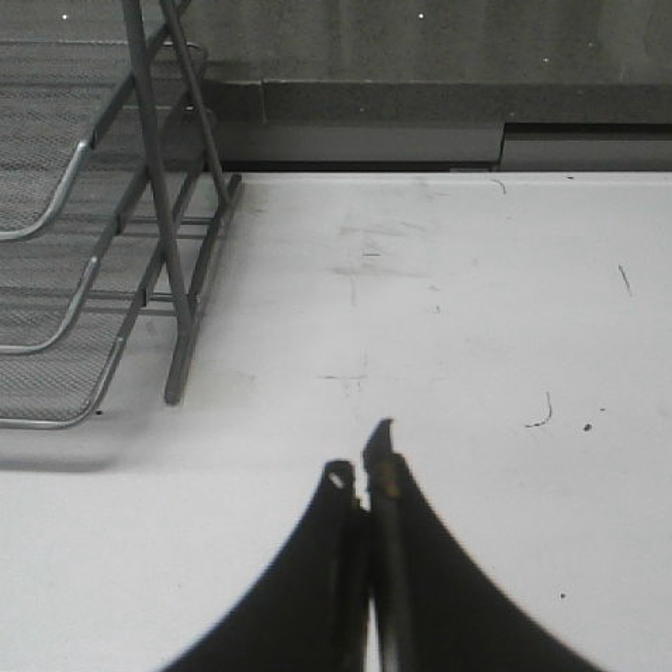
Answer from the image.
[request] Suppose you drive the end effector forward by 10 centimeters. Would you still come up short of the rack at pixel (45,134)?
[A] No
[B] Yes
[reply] B
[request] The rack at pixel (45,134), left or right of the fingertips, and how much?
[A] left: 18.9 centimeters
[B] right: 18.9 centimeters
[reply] A
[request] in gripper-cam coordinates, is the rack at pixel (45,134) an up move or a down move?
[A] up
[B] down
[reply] A
